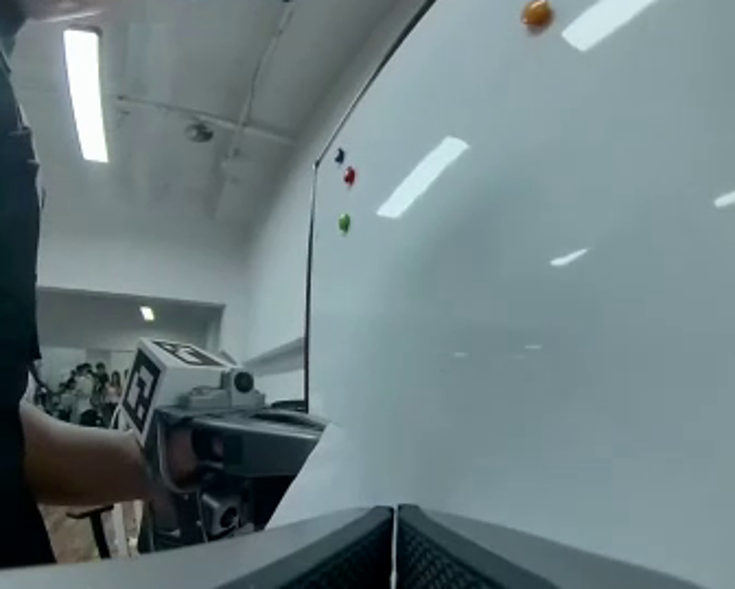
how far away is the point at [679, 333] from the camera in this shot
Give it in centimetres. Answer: 13.1 centimetres
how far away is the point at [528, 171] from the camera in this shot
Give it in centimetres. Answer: 24.1 centimetres
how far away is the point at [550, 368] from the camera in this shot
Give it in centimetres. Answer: 20.1 centimetres
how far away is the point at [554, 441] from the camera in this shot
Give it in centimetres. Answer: 18.6 centimetres
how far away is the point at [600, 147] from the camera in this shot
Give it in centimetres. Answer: 18.8 centimetres
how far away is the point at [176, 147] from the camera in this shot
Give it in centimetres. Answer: 247.1 centimetres
